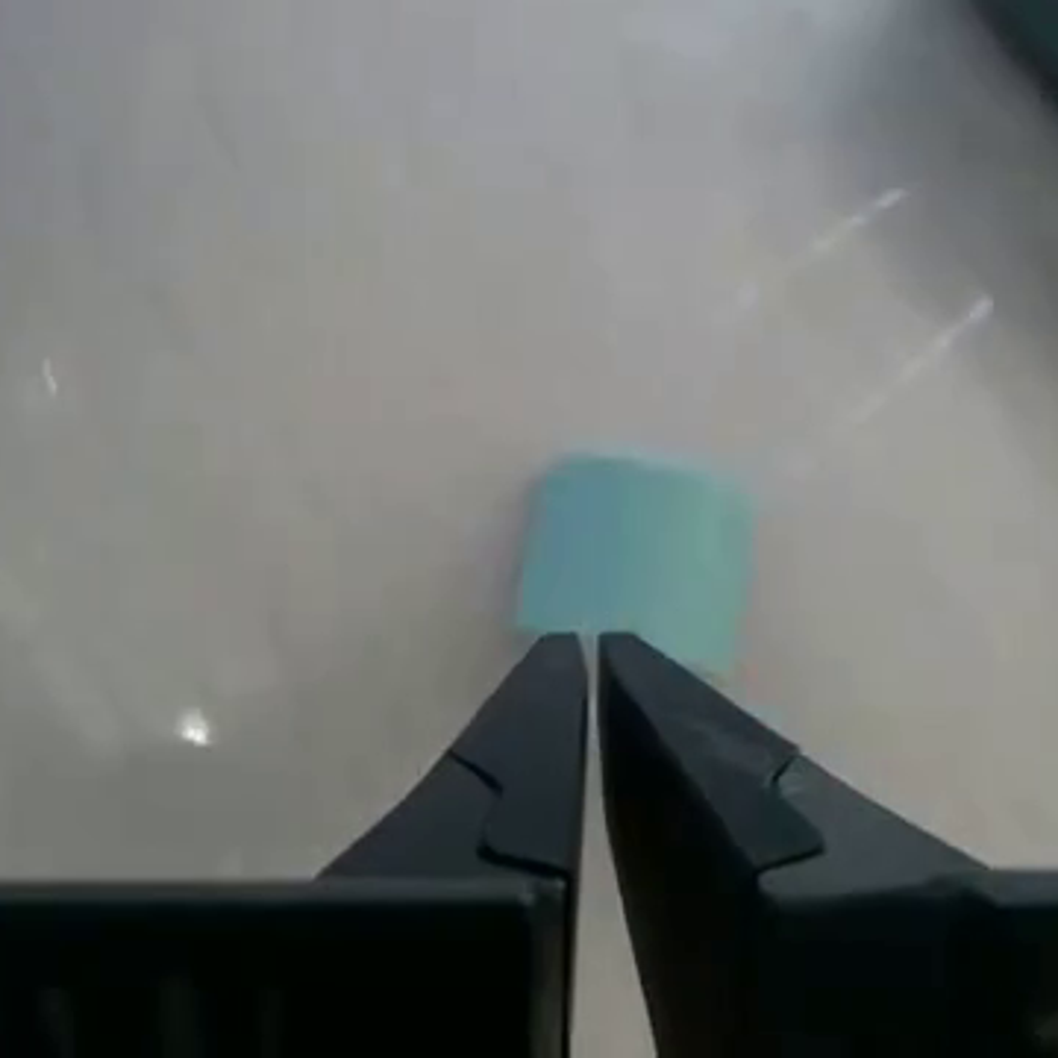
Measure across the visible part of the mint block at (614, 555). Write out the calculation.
Actual size ~ 4.1 cm
Edge pixels: (521, 538), (746, 581)
Apparent size = sqrt((746 - 521)**2 + (581 - 538)**2) = 229 px
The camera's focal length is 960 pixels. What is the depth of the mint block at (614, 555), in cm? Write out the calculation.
Depth = focal length * actual size / apparent size = 960 * 4.1 / 229 = 17.2 cm
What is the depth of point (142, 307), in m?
0.166
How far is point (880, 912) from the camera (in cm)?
4.6
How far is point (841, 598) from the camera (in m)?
0.171
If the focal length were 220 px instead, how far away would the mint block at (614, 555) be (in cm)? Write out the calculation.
Depth = focal length * actual size / apparent size = 220 * 4.1 / 229 = 3.9 cm
